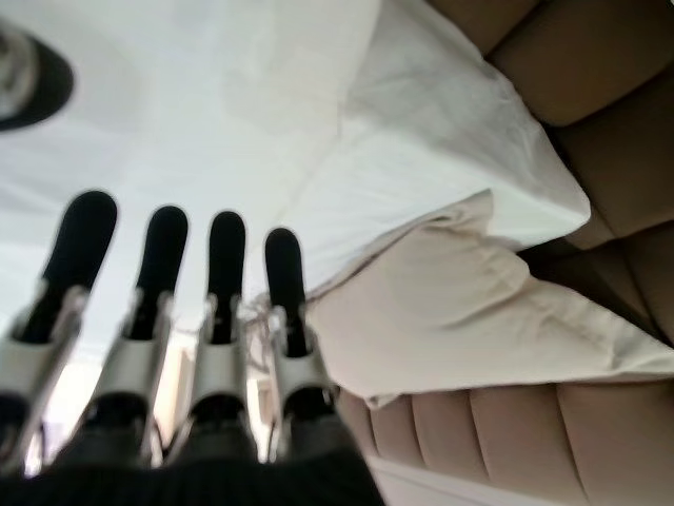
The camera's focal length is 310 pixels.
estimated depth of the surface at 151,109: 17.1cm
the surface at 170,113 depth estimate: 17.3cm
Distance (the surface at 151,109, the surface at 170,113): 1.0cm
